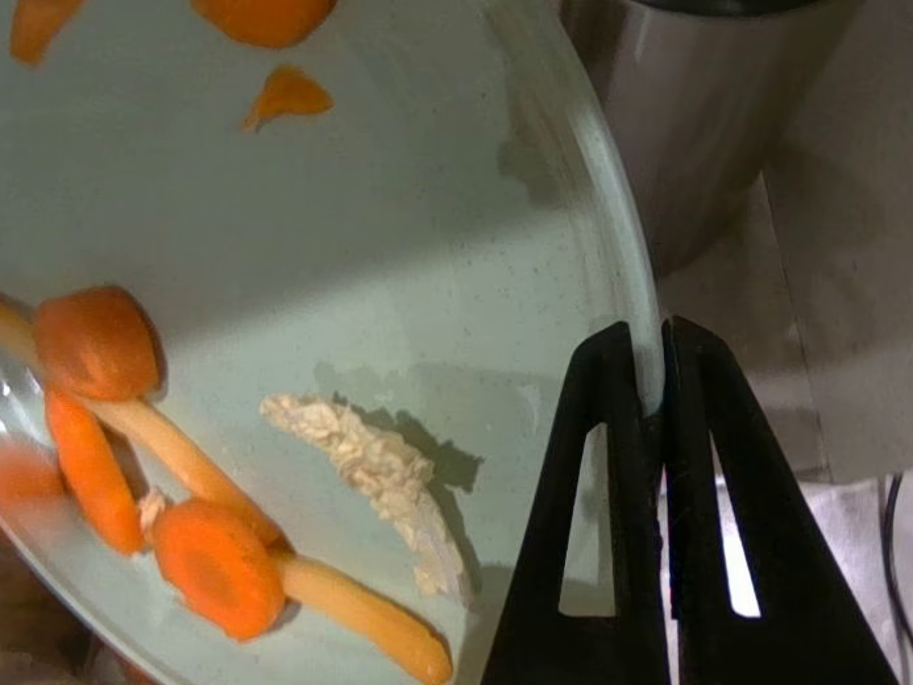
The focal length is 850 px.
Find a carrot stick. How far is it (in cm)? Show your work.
Location: (95, 476)
Edges: (54, 388), (129, 553)
Span in pixels = sqrt((129 - 54)**2 + (553 - 388)**2) = 181 px
Real span ~ 4.2 cm
Distance from the camera = focal length * real span / span in pixels = 850 * 4.2 / 181 = 19.7 cm
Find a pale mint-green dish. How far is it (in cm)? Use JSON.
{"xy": [376, 256], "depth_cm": 16.4}
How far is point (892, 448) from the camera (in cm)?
48.3
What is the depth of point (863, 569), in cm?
57.6
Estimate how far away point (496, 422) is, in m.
0.162
